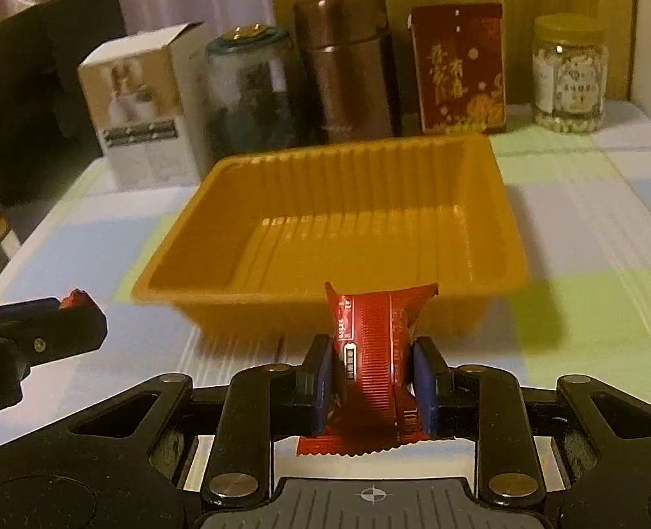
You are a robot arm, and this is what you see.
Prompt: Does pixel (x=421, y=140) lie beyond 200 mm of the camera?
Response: yes

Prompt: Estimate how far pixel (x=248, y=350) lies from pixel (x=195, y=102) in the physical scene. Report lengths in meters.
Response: 0.342 m

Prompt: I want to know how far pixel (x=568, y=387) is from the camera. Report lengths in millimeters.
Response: 83 mm

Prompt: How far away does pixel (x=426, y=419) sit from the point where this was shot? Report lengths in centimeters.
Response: 9.7 cm

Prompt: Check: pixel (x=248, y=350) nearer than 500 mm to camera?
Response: yes

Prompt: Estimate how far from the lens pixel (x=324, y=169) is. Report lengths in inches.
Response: 18.0 in

